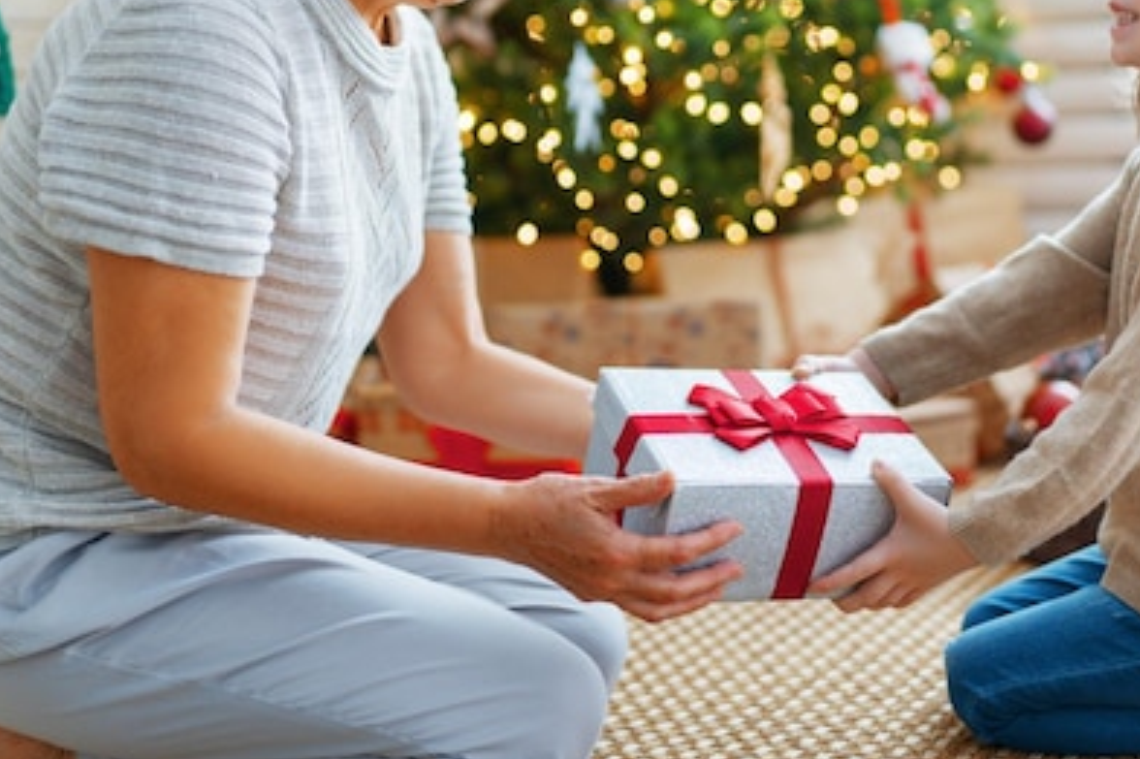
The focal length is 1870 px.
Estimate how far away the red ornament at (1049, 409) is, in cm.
266.7
